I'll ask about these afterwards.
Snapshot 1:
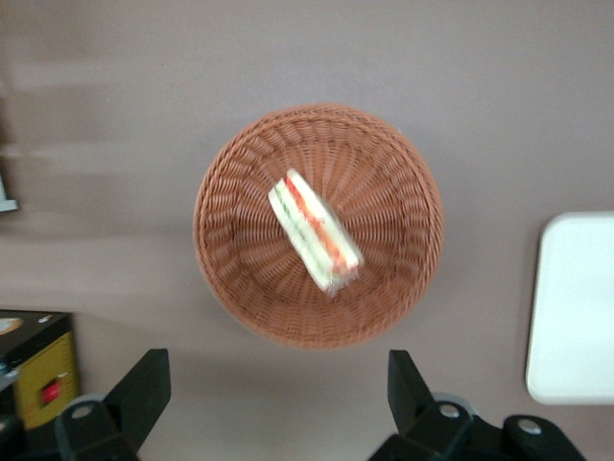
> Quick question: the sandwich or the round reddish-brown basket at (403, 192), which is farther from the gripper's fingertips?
the round reddish-brown basket
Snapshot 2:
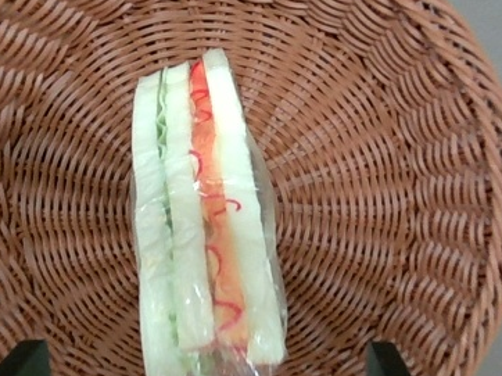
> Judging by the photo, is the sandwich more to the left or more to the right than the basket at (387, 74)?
left
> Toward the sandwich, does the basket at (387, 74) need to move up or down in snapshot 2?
down
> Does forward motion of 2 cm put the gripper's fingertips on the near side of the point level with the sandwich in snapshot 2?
yes
